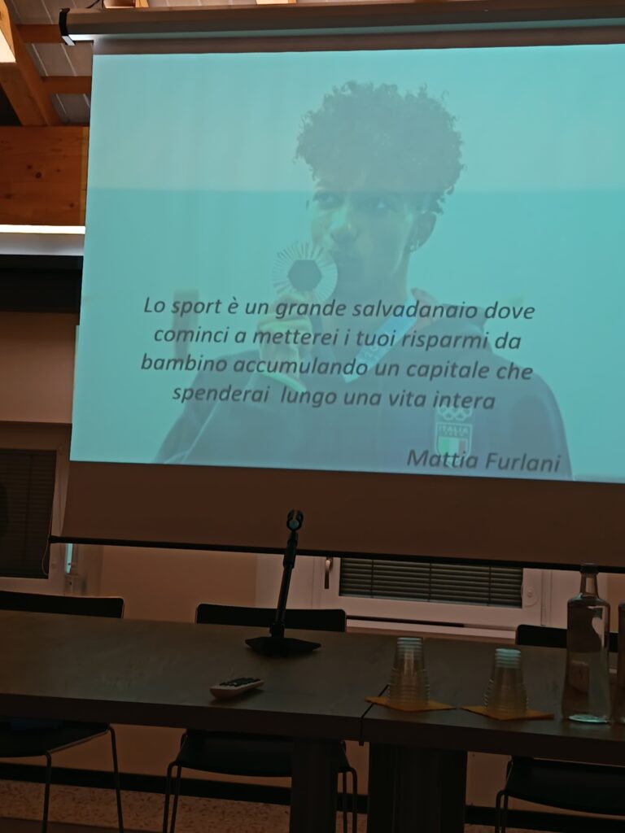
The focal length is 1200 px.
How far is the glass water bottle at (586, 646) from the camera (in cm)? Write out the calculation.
Opposite edges: (586, 566), (585, 724)
True size ≈ 29.4 cm
Size in pixels = sqrt((586 - 585)^2 + (724 - 566)^2) = 158 px
Depth = focal length * true size / size in pixels = 1200 * 29.4 / 158 = 223.3 cm
